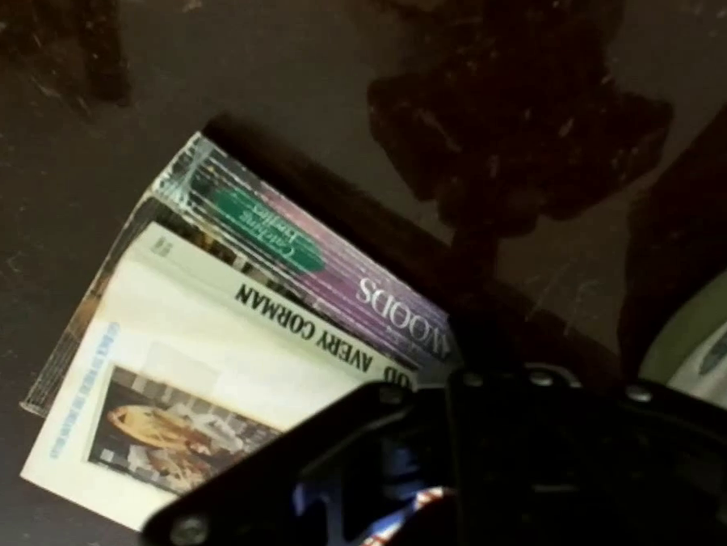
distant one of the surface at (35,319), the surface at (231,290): the surface at (35,319)
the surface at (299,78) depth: 152 millimetres
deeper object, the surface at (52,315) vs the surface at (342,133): the surface at (52,315)
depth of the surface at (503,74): 143 millimetres
